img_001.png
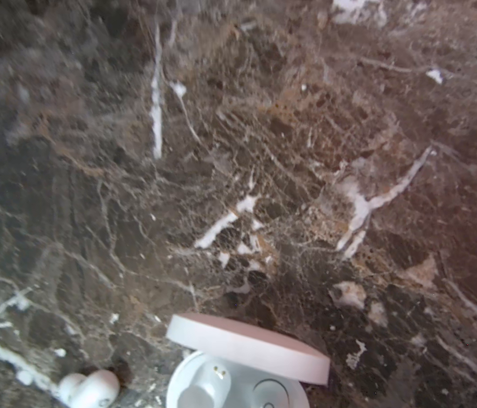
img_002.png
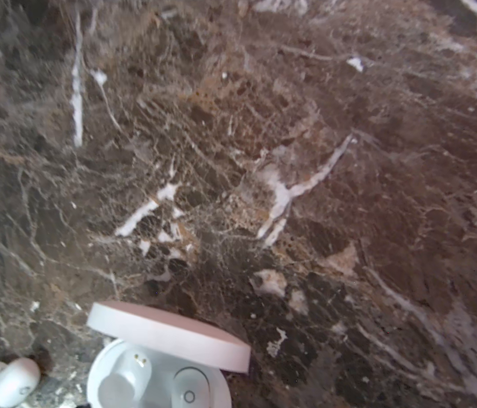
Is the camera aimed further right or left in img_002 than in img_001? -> right
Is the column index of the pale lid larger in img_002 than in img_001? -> no
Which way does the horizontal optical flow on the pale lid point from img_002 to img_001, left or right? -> right
